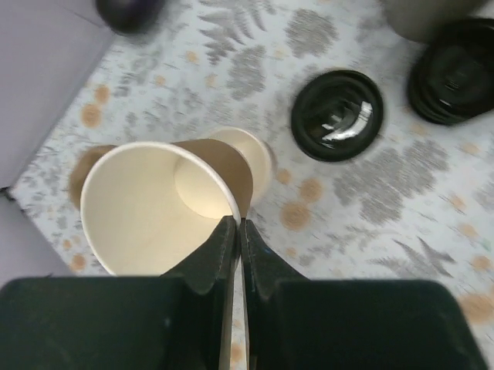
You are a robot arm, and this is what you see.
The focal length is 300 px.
The camera is staying still. Which way should the round black lid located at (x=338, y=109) move so it's centred from side to side in the photo?
A: right
B: left
B
Should the cup go left or right if it is to be horizontally centred in this photo?
A: right
B: left
A
Does the round black lid span less than 10cm in width?
A: Yes
B: No
A
Relative to the cup, is the round black lid up or down in the image?
A: up
B: down
A
